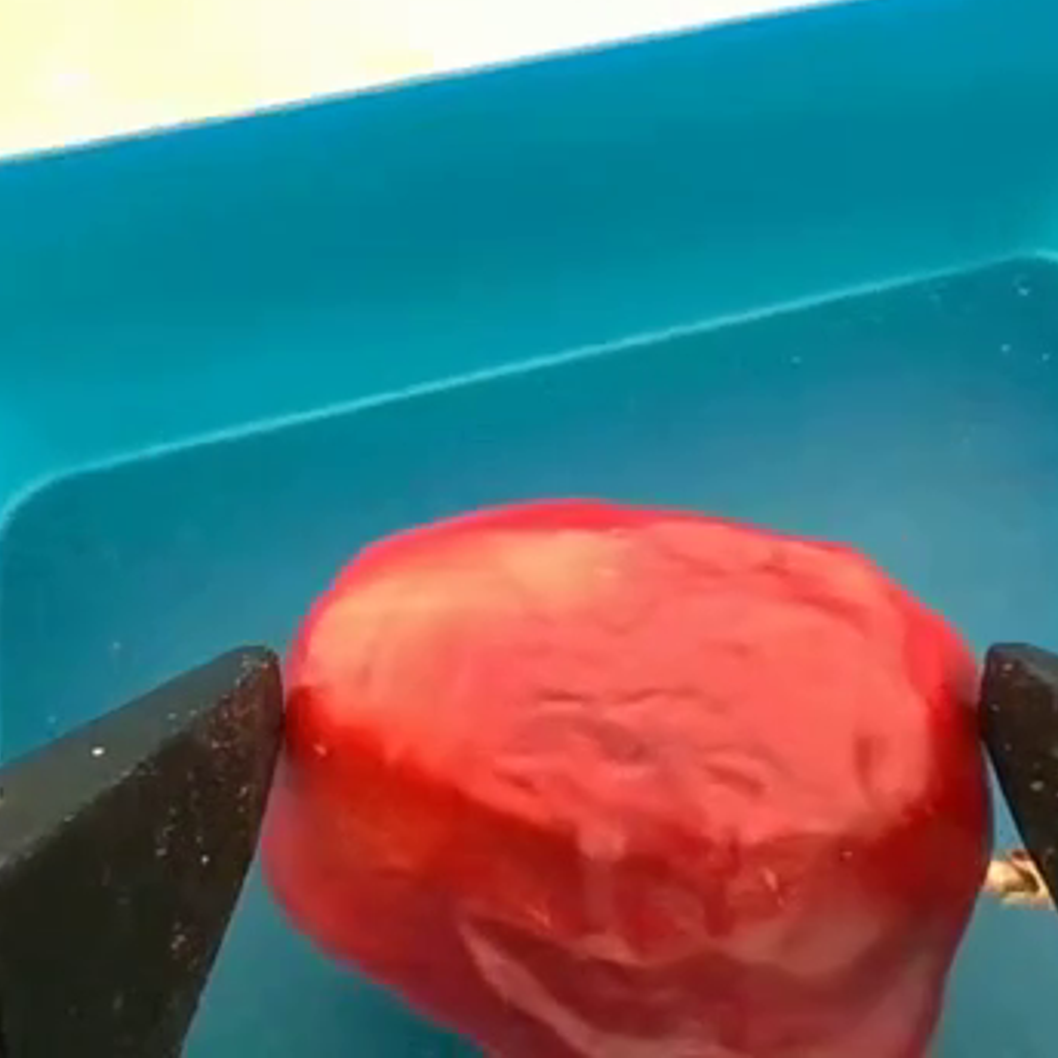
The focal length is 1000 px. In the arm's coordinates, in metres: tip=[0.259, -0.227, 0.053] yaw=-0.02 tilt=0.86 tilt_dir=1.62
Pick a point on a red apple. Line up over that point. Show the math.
Red apple: pixel (619, 755)
Spot straight below the gripper: (649, 677)
Error right in the image ≈ -0.003 m
Error up in the image ≈ -0.011 m
Image right, in the arm's axes = (cos(yaw), sin(yaw)) = (cos(-0.02), sin(-0.02)) = (1.000, -0.020)
Image up, in the arm's axes = (-sin(yaw), cos(yaw)) = (0.020, 1.000)
Move = error right · image right + error up · image up = -0.003 · (1.000, -0.020) + (-0.011) · (0.020, 1.000) = (-0.003, -0.011) m
Target = tip + move = (0.259, -0.227) + (-0.003, -0.011) = (0.256, -0.238) m
Length of the move = √((-0.003)² + (-0.011)²) = 0.011 m
Lined up before the move (within 0.02 m)? 0.011 < 0.02, so yes
